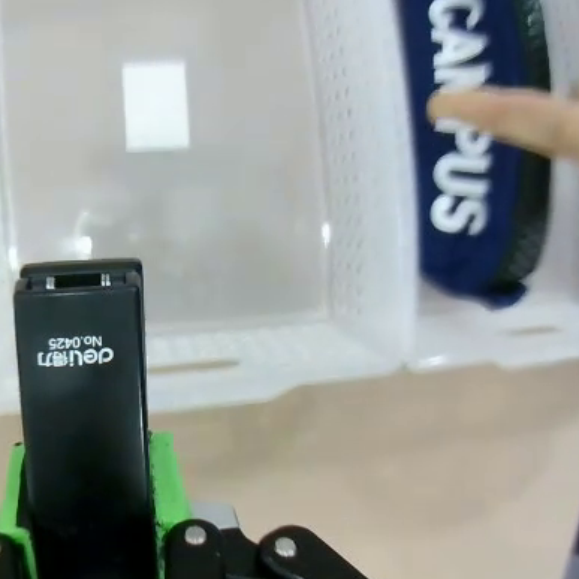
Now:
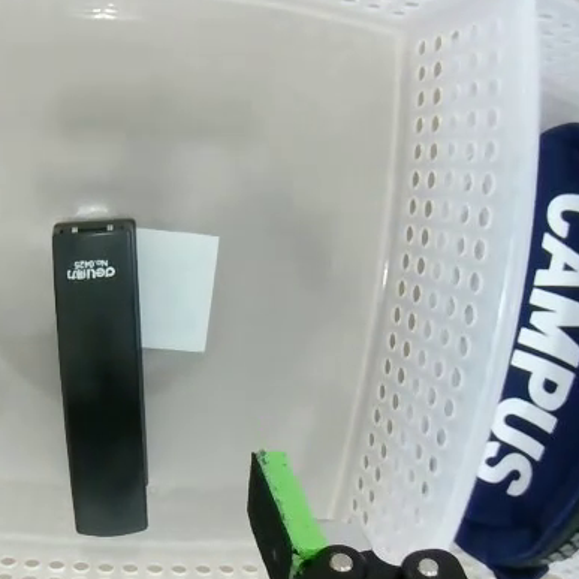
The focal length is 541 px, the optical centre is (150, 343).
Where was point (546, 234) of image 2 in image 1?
[432, 30]
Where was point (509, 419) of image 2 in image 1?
[449, 175]
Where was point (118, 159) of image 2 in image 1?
[102, 26]
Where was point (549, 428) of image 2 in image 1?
[483, 171]
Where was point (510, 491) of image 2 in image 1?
[470, 232]
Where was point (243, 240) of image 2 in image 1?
[199, 66]
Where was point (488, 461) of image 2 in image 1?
[444, 214]
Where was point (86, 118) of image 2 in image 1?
[76, 5]
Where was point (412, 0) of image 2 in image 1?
out of view
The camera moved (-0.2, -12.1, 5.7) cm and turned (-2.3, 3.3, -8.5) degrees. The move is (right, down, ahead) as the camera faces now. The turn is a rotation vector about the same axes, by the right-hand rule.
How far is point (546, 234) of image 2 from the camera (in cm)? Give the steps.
Same point in image 1: (432, 30)
Lens distortion: too large to triangulate
Depth ≈ 20.0 cm
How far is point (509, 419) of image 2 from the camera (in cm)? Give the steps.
Same point in image 1: (449, 175)
Lens distortion: too large to triangulate
Depth ≈ 22.1 cm
